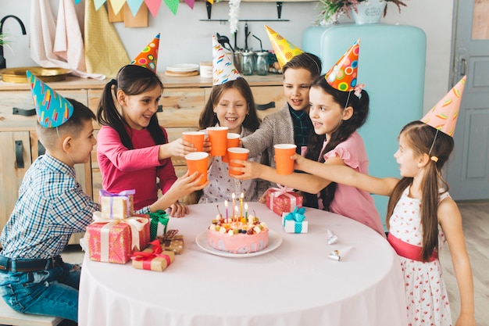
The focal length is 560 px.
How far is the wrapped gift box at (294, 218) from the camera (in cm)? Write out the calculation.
Edge pixels: (296, 206), (296, 233)
Actual size ≈ 9.2 cm
Apparent size = 233 - 206 = 27 px
Depth = focal length · actual size / apparent size = 560 · 9.2 / 27 = 190.8 cm
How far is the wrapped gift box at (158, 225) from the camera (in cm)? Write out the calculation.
Edge pixels: (159, 210), (159, 236)
Actual size ≈ 8.9 cm
Apparent size = 236 - 210 = 26 px
Depth = focal length · actual size / apparent size = 560 · 8.9 / 26 = 191.7 cm
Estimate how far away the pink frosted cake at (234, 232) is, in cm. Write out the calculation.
Edge pixels: (207, 234), (268, 234)
Actual size ≈ 18.8 cm
Apparent size = 268 - 207 = 61 px
Depth = focal length · actual size / apparent size = 560 · 18.8 / 61 = 172.6 cm
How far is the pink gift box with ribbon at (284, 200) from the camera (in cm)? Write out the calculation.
Edge pixels: (264, 201), (303, 201)
Actual size ≈ 14.4 cm
Apparent size = 303 - 264 = 39 px
Depth = focal length · actual size / apparent size = 560 · 14.4 / 39 = 206.8 cm
